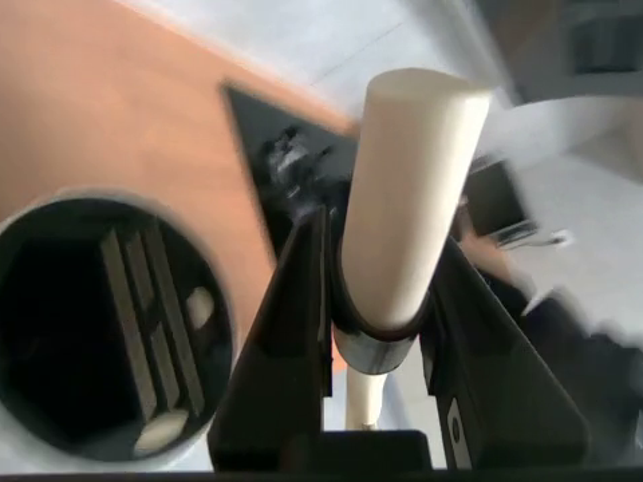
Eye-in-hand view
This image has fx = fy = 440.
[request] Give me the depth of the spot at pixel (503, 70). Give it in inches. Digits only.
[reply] 37.0
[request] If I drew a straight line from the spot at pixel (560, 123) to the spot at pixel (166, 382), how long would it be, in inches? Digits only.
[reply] 73.4
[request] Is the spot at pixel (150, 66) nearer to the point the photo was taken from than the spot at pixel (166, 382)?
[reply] No
